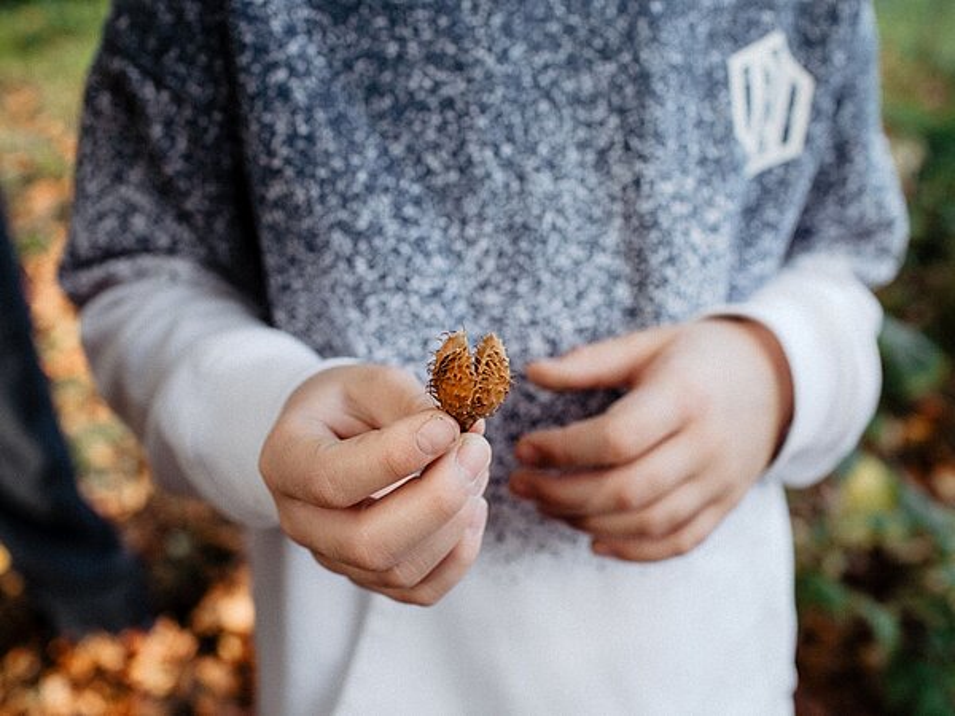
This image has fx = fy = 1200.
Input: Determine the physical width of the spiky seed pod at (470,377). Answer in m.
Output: 0.020
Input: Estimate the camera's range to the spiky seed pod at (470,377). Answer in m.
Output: 0.297
